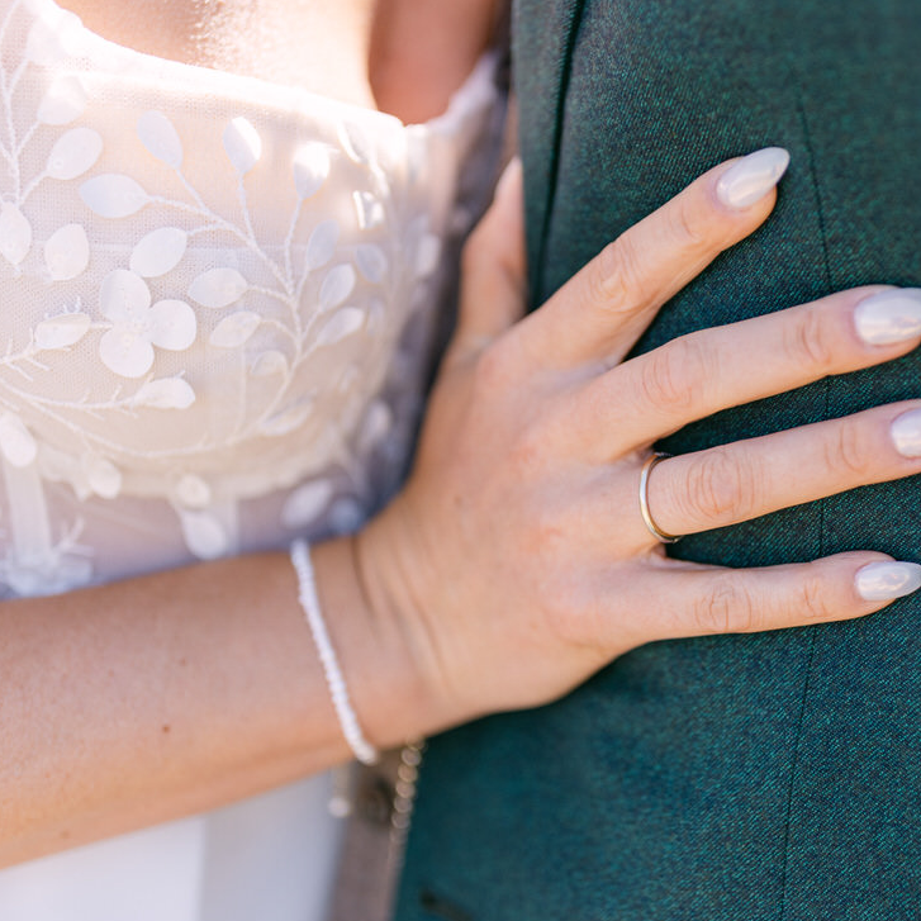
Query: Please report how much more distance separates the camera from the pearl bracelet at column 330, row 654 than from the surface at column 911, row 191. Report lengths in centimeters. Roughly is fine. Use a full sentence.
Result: How much farther the pearl bracelet at column 330, row 654 is than the surface at column 911, row 191 from the camera: 10 cm.
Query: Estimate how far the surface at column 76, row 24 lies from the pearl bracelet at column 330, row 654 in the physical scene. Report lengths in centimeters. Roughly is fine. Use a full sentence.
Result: A string stretched from the pearl bracelet at column 330, row 654 to the surface at column 76, row 24 would measure 16 cm.
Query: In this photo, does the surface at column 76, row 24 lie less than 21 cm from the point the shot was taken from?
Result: No
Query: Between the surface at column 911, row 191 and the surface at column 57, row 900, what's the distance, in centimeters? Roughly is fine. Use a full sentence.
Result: Between the surface at column 911, row 191 and the surface at column 57, row 900, the distance is 28 cm.
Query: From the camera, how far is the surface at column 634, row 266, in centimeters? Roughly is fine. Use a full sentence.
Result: The photo places the surface at column 634, row 266 at a depth of 35 cm.
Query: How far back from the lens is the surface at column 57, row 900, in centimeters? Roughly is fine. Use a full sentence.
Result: In camera coordinates, the surface at column 57, row 900 has a depth of 41 cm.
